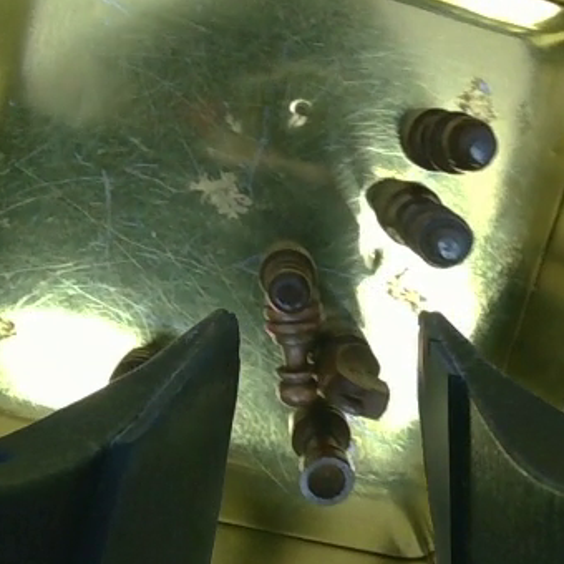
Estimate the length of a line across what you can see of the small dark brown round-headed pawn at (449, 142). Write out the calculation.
Actual size ≈ 1.4 cm
Edges: (449, 111), (449, 171)
Size in pixels = 171 − 111 = 60 px
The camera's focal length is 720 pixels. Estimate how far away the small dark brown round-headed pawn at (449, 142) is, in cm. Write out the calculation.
Depth = focal length × actual size / size in pixels = 720 × 1.4 / 60 = 16.8 cm
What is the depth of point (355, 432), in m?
0.211
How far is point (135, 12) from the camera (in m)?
0.185
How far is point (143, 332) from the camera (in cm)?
19.9
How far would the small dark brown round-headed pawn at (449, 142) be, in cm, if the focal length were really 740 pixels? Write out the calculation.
Depth = focal length × actual size / size in pixels = 740 × 1.4 / 60 = 17.3 cm
